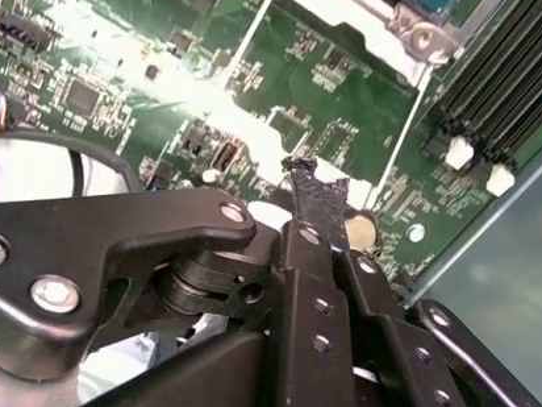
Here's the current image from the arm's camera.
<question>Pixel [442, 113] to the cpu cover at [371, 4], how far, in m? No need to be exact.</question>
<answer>Approximately 0.05 m.</answer>
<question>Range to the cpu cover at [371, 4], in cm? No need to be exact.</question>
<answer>18 cm from the camera.</answer>
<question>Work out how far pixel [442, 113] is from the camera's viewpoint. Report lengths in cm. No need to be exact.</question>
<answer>I'd estimate 20 cm.</answer>
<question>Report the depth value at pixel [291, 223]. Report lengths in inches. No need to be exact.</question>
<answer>It's 5 in away.</answer>
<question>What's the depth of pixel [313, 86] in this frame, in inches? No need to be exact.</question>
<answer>8 in from the camera.</answer>
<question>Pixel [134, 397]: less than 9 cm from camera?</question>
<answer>Yes.</answer>
